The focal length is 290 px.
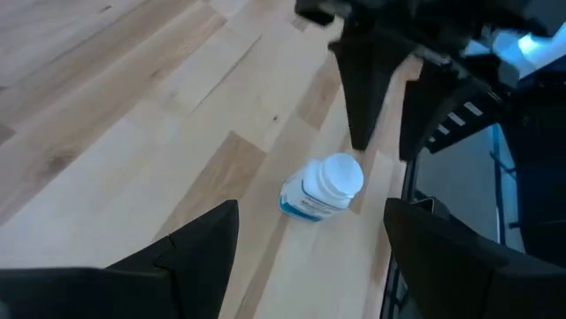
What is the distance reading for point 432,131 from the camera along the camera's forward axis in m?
0.22

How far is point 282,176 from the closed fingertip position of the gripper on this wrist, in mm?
205

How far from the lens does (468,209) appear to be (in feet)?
5.88

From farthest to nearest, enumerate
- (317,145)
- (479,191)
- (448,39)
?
(479,191)
(317,145)
(448,39)

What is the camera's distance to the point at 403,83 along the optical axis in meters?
0.51

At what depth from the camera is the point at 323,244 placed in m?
0.30

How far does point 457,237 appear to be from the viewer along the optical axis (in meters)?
0.07

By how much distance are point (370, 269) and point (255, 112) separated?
21.9 cm

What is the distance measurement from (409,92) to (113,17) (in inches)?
12.23

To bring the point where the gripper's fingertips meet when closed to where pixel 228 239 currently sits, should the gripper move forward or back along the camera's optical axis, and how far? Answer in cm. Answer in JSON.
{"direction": "back", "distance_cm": 1.9}

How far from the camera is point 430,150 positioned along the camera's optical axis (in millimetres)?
758

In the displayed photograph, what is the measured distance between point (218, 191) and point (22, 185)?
0.481 feet

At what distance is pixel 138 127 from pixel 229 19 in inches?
8.00

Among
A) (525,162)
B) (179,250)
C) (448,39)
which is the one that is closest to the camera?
(179,250)

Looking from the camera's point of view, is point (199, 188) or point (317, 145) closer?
point (199, 188)

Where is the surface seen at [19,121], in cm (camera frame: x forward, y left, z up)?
(22.6, 21.1, 3.2)

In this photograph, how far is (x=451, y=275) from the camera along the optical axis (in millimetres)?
70

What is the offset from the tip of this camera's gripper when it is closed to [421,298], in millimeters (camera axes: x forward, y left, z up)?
(-27, -29, -20)

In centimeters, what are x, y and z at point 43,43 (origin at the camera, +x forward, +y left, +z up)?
(25.9, 22.1, 10.8)

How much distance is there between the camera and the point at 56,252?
0.20 meters

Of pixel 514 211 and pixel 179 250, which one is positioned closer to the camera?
pixel 179 250

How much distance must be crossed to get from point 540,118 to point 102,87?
0.78m

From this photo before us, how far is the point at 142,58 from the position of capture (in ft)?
0.98

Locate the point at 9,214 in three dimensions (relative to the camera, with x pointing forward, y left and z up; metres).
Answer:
(0.200, 0.194, -0.037)

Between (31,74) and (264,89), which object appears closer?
(31,74)

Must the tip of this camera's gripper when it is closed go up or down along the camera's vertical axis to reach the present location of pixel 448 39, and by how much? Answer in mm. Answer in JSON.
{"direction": "up", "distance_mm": 103}

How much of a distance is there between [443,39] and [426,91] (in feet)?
0.15
